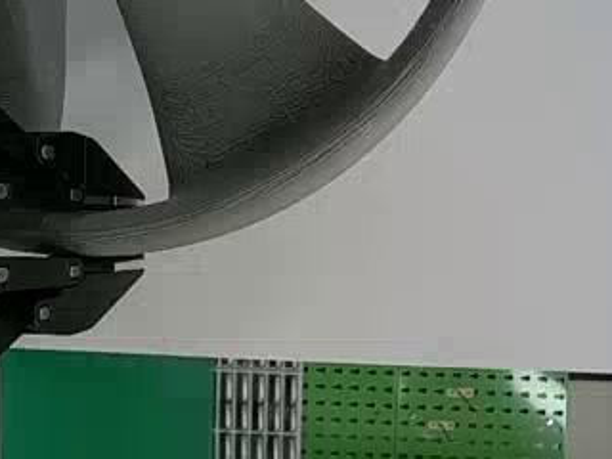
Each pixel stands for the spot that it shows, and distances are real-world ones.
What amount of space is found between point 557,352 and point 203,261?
0.955 feet

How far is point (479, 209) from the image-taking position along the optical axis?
0.32m

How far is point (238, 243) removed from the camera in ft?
1.09

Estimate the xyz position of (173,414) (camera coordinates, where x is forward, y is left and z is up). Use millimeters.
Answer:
(775, 251, -349)

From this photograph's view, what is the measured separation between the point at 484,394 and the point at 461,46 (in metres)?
1.14

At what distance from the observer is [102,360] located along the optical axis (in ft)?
1.68

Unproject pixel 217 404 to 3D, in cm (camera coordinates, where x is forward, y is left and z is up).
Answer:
(105.9, 22.9, -45.2)

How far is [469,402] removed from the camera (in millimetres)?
1193

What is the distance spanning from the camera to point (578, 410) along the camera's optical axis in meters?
1.27

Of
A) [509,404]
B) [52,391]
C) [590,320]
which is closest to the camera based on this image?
[590,320]

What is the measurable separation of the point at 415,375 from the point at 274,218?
103.3 centimetres

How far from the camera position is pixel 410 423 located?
1.20 meters

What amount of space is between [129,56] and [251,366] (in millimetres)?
873

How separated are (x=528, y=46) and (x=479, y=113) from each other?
0.214ft

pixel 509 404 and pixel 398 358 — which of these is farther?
pixel 509 404

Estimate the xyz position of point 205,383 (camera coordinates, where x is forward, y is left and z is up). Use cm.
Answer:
(98.5, 24.0, -36.9)

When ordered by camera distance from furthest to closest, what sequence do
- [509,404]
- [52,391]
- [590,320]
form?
[509,404], [52,391], [590,320]

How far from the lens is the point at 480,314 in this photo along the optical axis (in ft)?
1.06

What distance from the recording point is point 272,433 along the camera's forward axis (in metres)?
1.06

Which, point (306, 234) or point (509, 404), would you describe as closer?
point (306, 234)

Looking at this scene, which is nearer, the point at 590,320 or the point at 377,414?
the point at 590,320

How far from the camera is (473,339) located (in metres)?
0.33

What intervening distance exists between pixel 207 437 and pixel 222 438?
0.245ft
